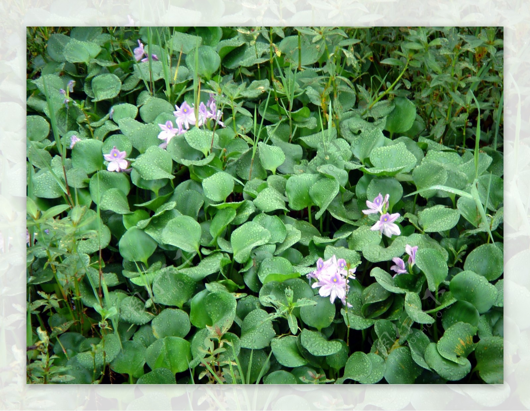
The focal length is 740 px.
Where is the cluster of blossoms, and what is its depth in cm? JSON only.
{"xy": [189, 119], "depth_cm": 166.8}
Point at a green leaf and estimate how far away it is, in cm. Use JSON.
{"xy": [446, 364], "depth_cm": 142.8}
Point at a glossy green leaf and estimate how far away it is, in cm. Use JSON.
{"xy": [474, 290], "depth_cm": 147.1}
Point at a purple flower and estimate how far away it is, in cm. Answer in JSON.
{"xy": [332, 278], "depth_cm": 146.3}
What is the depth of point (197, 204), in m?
1.59
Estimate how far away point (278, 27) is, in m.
1.62
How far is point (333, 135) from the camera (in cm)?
170.6
